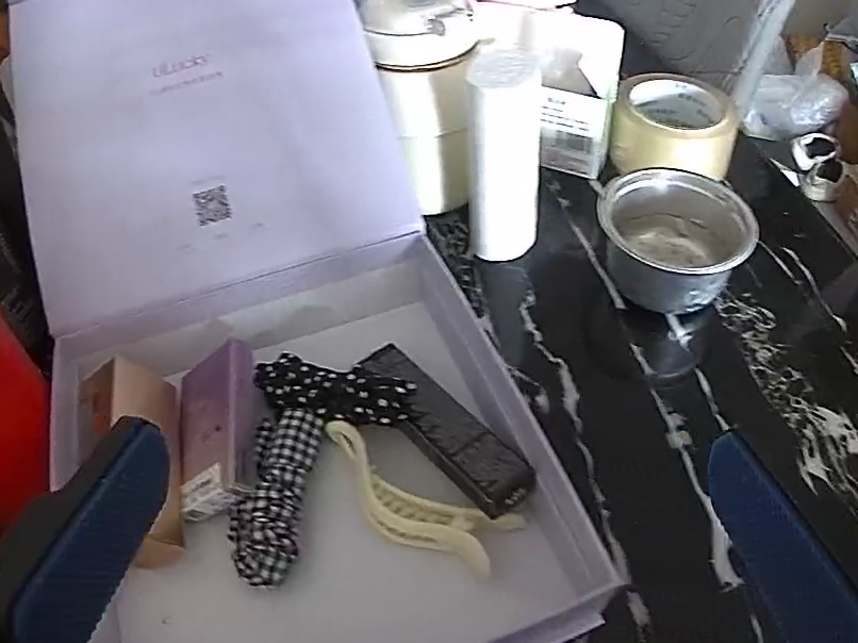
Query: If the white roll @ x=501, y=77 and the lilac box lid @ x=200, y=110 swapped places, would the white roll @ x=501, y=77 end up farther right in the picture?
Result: No
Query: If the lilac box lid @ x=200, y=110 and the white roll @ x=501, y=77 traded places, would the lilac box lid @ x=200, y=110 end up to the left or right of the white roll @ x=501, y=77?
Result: Right
